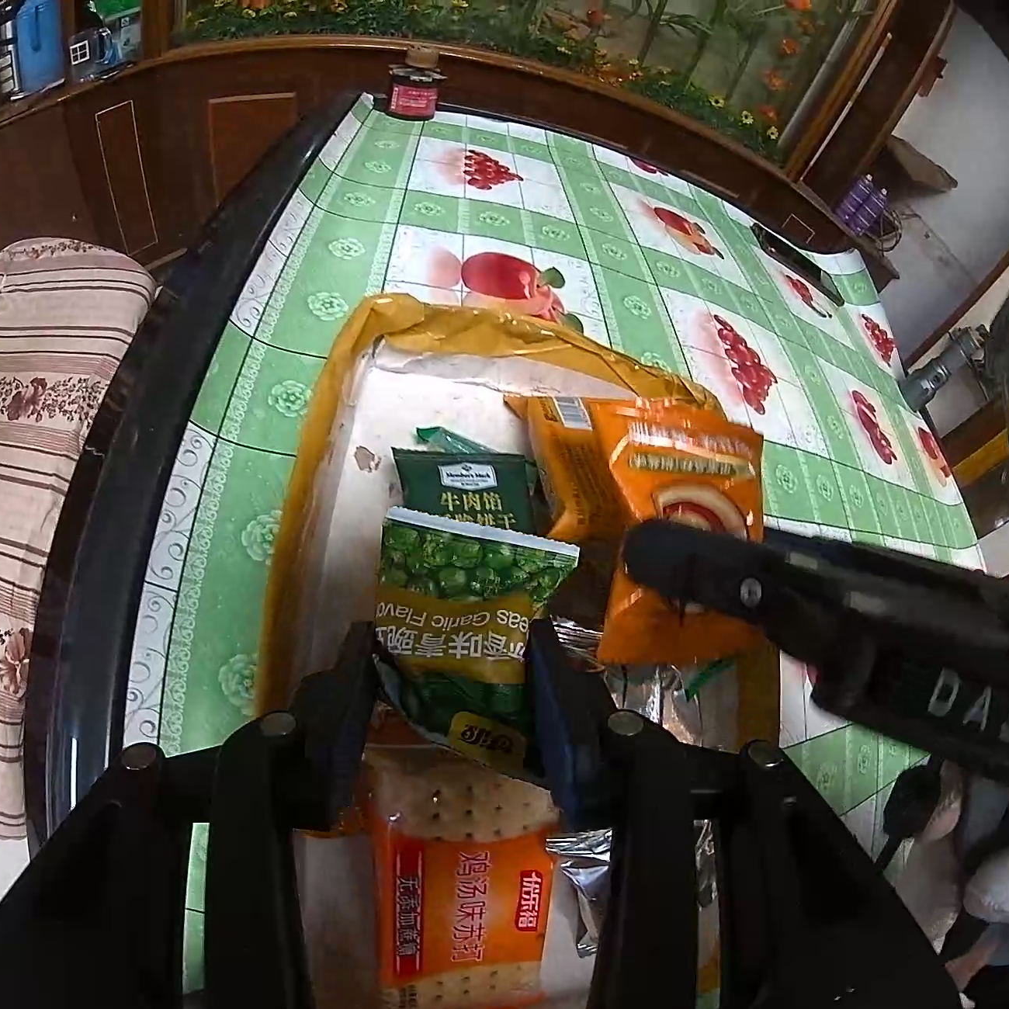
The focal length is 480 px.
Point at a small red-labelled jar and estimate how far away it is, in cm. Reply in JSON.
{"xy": [402, 99], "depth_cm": 36.4}
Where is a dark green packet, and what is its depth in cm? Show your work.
Location: (483, 488)
Opposite edges: (401, 487), (530, 494)
Span in the image = √((530 - 401)² + (494 - 487)²) = 129 px
Physical span ≈ 4.8 cm
Distance = focal length × physical span / span in the image = 480 × 4.8 / 129 = 17.9 cm
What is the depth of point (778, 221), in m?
1.082
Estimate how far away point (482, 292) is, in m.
0.268
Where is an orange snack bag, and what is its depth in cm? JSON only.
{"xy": [462, 863], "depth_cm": 11.2}
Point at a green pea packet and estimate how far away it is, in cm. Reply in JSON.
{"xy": [458, 597], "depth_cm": 11.5}
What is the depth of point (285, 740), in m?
0.072
